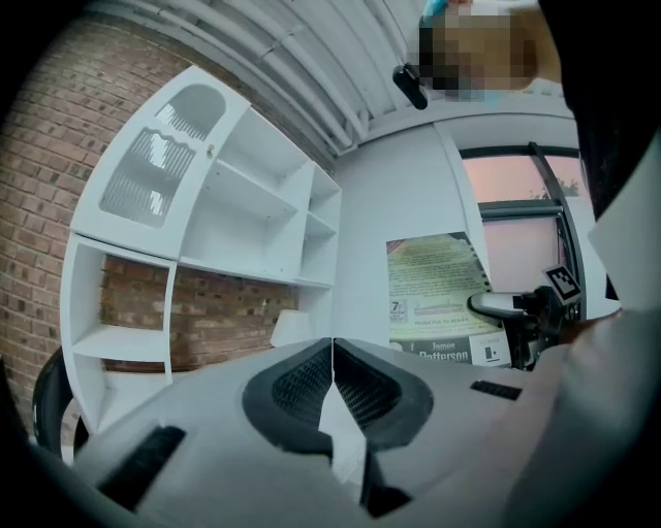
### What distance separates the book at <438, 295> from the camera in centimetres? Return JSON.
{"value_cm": 20.8}

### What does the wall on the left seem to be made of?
Brick

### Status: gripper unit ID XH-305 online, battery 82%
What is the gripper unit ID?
XH-305

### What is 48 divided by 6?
8

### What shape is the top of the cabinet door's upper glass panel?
Arched

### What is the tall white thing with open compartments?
A shelving cabinet

